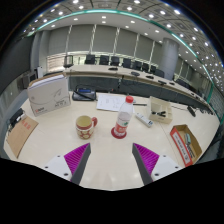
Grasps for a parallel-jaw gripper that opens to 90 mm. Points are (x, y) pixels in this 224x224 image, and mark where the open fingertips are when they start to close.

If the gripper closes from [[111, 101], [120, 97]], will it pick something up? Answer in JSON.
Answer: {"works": false, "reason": "misses"}

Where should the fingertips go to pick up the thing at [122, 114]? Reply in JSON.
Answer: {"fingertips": [[120, 101], [136, 107]]}

